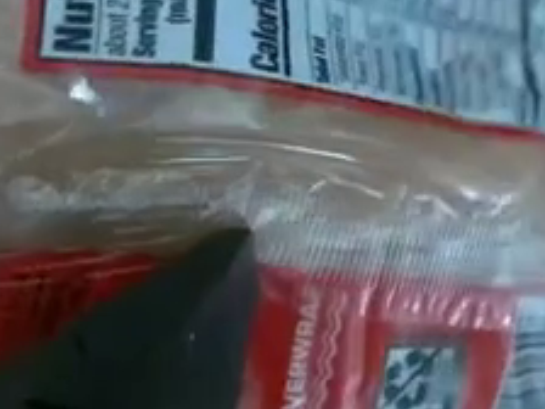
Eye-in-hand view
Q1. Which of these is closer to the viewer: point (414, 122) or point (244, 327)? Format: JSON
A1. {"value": "point (244, 327)"}

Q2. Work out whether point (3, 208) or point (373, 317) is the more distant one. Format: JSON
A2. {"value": "point (373, 317)"}

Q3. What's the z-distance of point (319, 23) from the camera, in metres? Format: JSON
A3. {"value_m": 0.123}

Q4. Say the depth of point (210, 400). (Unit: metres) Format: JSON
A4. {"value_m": 0.093}

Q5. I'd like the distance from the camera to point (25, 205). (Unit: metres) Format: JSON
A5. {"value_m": 0.110}

